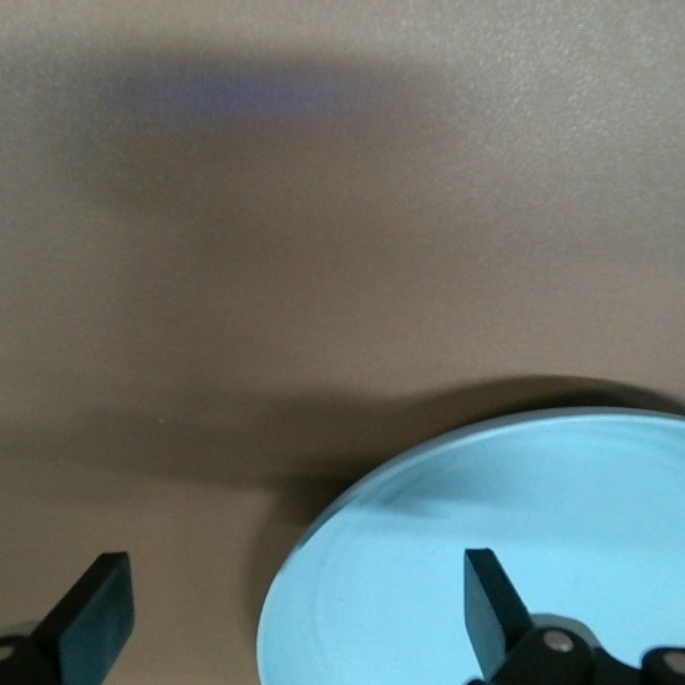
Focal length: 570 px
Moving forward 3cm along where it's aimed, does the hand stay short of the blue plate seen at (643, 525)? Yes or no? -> No.
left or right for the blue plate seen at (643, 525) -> Right.
